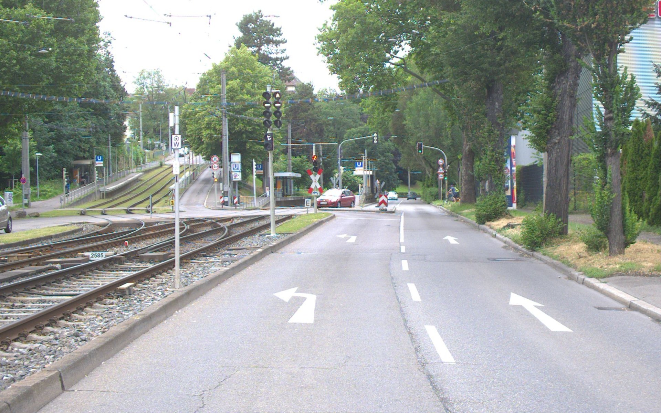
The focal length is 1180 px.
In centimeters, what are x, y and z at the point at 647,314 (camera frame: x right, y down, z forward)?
(432, 151, 1599)

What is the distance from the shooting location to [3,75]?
231 ft

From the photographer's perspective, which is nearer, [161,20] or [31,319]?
[31,319]

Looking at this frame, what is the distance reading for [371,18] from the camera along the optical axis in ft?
215

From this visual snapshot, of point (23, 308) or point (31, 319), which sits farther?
point (23, 308)

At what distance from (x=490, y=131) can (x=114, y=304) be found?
40.1m

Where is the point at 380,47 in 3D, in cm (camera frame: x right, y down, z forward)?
(291, -860, 6595)

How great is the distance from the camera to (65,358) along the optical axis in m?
10.5

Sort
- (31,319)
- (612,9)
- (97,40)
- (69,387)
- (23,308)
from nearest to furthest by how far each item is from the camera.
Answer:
(69,387) → (31,319) → (23,308) → (612,9) → (97,40)

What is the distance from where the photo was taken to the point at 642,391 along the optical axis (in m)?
9.48

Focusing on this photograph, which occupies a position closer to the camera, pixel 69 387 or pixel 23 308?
pixel 69 387

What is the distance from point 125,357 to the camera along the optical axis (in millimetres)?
10560

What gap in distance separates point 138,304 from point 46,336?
10.9 ft

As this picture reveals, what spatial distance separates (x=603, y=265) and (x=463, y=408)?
13.8 meters

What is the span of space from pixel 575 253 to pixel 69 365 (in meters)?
18.2

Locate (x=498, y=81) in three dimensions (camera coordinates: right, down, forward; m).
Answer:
(6.54, -4.63, 45.31)

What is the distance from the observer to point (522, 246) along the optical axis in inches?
1277

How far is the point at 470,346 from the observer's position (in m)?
12.1

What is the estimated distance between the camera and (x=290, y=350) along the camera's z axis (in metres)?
11.5

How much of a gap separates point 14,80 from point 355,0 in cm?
2132

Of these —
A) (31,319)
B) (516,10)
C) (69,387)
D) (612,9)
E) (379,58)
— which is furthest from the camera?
(379,58)

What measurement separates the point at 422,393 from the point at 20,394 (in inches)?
122

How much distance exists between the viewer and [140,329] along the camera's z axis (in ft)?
38.4
